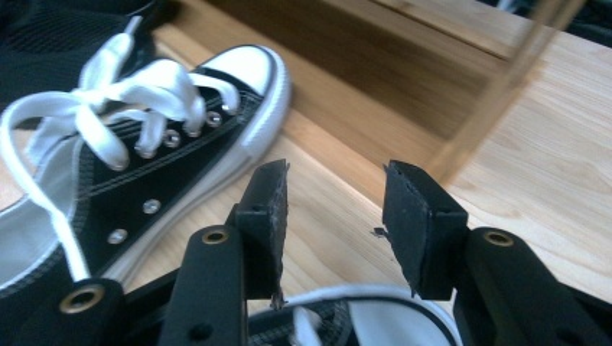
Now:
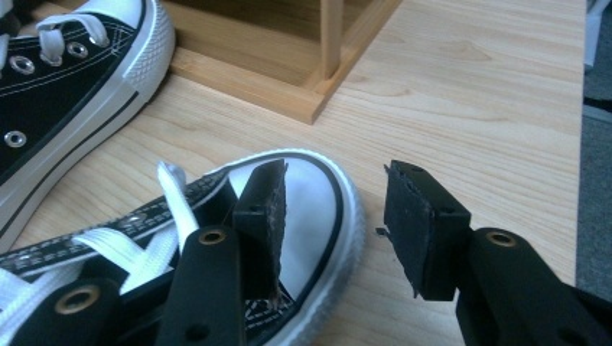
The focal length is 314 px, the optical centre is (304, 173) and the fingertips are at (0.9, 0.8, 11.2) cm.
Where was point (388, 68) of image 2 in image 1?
[499, 179]
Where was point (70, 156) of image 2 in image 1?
[183, 211]
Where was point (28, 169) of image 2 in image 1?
[152, 230]
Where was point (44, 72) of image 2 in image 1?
[183, 144]
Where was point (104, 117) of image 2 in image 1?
[219, 179]
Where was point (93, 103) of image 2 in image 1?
[214, 169]
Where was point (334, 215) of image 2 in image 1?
out of view
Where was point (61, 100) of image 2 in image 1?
[190, 168]
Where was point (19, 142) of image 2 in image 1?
[153, 208]
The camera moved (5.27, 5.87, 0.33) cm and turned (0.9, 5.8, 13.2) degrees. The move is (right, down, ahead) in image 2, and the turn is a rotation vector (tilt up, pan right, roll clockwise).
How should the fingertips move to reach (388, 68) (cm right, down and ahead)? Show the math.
Match in image 1: (499, 179)
Lens distortion: small
Without the rotation = (499, 179) rotated by (-0.9, -5.8, -13.2) degrees = (455, 145)
Shift in y = 145 - 68 = 77 px
Pixels from centre = 145 - 173 = -28 px
Depth = (focal length × move down - pixels from centre × move ahead) / shift = (314 × 5.87 - (-28) × 0.33) / 77 = (1843.18 - (-9.24)) / 77 = 1852.42 / 77 = 24.1 cm
Right of the camera = (x - centre x) × depth / focal length = (388 - 304) × 24.1 / 314 = 6.4 cm
Down from the camera = (y - centre y) × depth / focal length = (68 - 173) × 24.1 / 314 = -8.1 cm
Offset = (right, down, depth) - fingertips = (6.4, -8.1, 24.1) - (0.9, 0.8, 11.2) = (5.5, -8.9, 12.9) cm
Between the fingers? no
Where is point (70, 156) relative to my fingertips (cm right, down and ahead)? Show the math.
Match in image 1: (183, 211)
Lens distortion: small
Without the rotation = (183, 211) rotated by (-0.9, -5.8, -13.2) degrees = (158, 249)
Shift in y = 249 - 156 = 93 px
Pixels from centre = 249 - 173 = 76 px
Depth = (focal length × move down - pixels from centre × move ahead) / shift = (314 × 5.87 - 76 × 0.33) / 93 = (1843.18 - 25.08) / 93 = 1818.1 / 93 = 19.5 cm
Right of the camera ≈ -14.7 cm
Down from the camera ≈ -1.1 cm
Offset = (right, down, depth) - fingertips = (-14.7, -1.1, 19.5) - (0.9, 0.8, 11.2) = (-15.6, -1.9, 8.3) cm
Between the fingers? no
